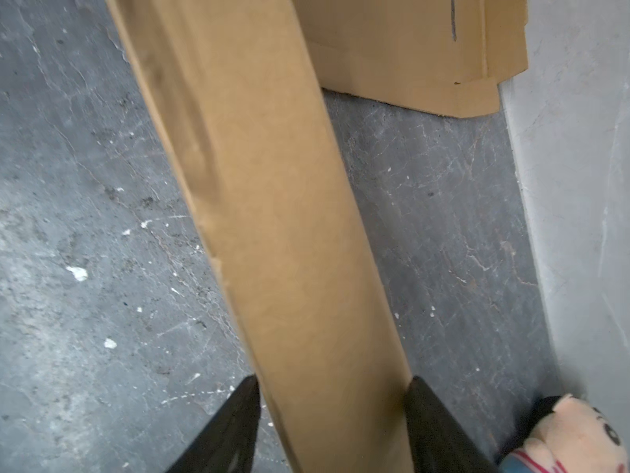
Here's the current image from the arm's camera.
Direction to move the gripper sideways, away from the cardboard located at x=422, y=54: left.
Compared with the plush doll located at x=574, y=442, the jaws are further to the left in the image.
The cardboard located at x=422, y=54 is the target; the vertical direction the plush doll located at x=574, y=442 needs to travel in the image is up.
